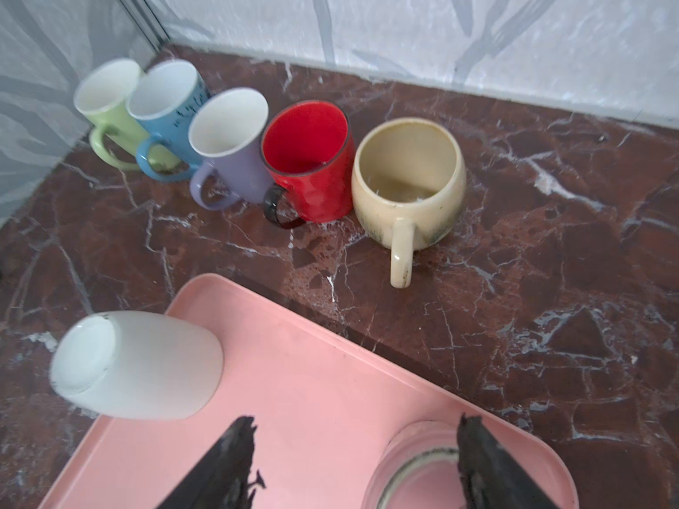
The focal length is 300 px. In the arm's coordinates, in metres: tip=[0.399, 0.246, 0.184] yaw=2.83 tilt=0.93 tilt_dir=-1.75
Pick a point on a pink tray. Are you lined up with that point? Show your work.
Pink tray: pixel (329, 398)
Where the gripper would land if lowered straight down: (393, 422)
Offset right in the image ≈ -0.056 m
Offset up in the image ≈ 0.017 m
Image right, in the arm's axes = (cos(yaw), sin(yaw)) = (cos(2.83), sin(2.83)) = (-0.952, 0.307)
Image up, in the arm's axes = (-sin(yaw), cos(yaw)) = (-0.307, -0.952)
Move = offset right × image right + offset up × image up = -0.056 × (-0.952, 0.307) + 0.017 × (-0.307, -0.952) = (0.048, -0.033) m
Target = tip + move = (0.399, 0.246) + (0.048, -0.033) = (0.447, 0.213) m
Length of the move = √(0.048² + (-0.033)²) = 0.058 m
Lined up (within 0.02 m)? 0.058 ≥ 0.02, so no
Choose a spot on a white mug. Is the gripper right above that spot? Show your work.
White mug: pixel (137, 365)
Where the gripper would land if lowered straight down: (393, 422)
Offset right in the image ≈ -0.178 m
Offset up in the image ≈ 0.034 m
Image right, in the arm's axes = (cos(yaw), sin(yaw)) = (cos(2.83), sin(2.83)) = (-0.952, 0.307)
Image up, in the arm's axes = (-sin(yaw), cos(yaw)) = (-0.307, -0.952)
Move = offset right × image right + offset up × image up = -0.178 × (-0.952, 0.307) + 0.034 × (-0.307, -0.952) = (0.159, -0.087) m
Target = tip + move = (0.399, 0.246) + (0.159, -0.087) = (0.558, 0.159) m
Length of the move = √(0.159² + (-0.087)²) = 0.181 m
Lined up (within 0.02 m)? 0.181 ≥ 0.02, so no
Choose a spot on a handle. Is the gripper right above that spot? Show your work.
Handle: pixel (403, 228)
Where the gripper would land if lowered straight down: (393, 422)
Offset right in the image ≈ 0.019 m
Offset up in the image ≈ 0.126 m
Image right, in the arm's axes = (cos(yaw), sin(yaw)) = (cos(2.83), sin(2.83)) = (-0.952, 0.307)
Image up, in the arm's axes = (-sin(yaw), cos(yaw)) = (-0.307, -0.952)
Move = offset right × image right + offset up × image up = 0.019 × (-0.952, 0.307) + 0.126 × (-0.307, -0.952) = (-0.057, -0.114) m
Target = tip + move = (0.399, 0.246) + (-0.057, -0.114) = (0.342, 0.132) m
Length of the move = √((-0.057)² + (-0.114)²) = 0.127 m
Lined up (within 0.02 m)? 0.127 ≥ 0.02, so no
